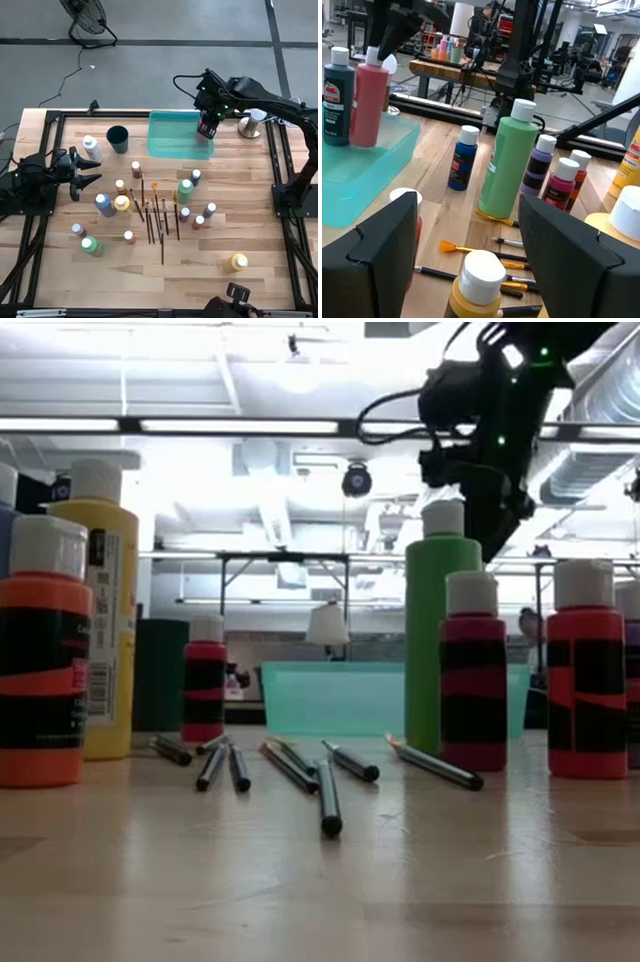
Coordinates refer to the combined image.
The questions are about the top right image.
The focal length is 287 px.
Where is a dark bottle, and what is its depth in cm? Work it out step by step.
Position in the image: (337, 95)
Opposite edges: (338, 146), (340, 47)
Span in pixels = sqrt((340 - 338)^2 + (146 - 47)^2) = 99 px
Real span ≈ 17.2 cm
Distance = focal length * real span / span in pixels = 287 * 17.2 / 99 = 49.9 cm
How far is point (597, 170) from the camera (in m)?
0.65
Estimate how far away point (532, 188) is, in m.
0.45
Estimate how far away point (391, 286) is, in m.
0.07
